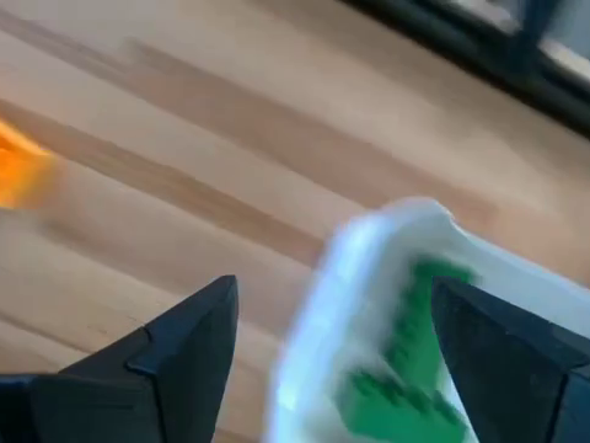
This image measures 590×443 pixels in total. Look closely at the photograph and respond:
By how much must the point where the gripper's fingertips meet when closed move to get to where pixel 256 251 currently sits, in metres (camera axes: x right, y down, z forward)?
(-0.034, -0.002, 0.117)

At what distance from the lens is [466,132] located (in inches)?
9.27

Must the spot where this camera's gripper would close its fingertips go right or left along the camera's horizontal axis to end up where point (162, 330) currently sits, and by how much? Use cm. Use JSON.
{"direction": "left", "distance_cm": 3.7}

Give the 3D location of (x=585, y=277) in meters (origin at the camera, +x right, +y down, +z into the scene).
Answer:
(0.186, 0.036, 0.249)

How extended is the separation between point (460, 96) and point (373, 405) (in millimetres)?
182

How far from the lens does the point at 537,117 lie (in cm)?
23.9

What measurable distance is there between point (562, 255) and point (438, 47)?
15.0 cm

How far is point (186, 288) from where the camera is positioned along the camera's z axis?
0.221 m

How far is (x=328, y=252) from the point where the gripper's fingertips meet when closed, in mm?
120

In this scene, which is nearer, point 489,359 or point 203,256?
point 489,359

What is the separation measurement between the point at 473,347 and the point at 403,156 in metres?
0.164

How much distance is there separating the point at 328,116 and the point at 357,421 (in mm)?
167

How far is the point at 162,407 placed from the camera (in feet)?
0.204

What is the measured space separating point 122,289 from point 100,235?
0.031 m

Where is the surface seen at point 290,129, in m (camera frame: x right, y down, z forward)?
(-0.002, -0.052, 0.225)

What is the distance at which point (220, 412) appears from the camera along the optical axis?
0.226m

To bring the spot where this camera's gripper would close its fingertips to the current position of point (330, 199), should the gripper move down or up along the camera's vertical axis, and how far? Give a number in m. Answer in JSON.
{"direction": "up", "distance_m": 0.031}

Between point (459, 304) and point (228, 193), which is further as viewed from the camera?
point (228, 193)

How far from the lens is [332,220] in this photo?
9.00 inches

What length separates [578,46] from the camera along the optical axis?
243mm

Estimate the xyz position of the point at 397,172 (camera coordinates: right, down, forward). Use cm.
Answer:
(6.0, -2.8, 23.2)

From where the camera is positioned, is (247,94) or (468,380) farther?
(247,94)

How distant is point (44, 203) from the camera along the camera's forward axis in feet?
0.686

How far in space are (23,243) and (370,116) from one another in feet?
0.654

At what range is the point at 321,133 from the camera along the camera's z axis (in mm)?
227
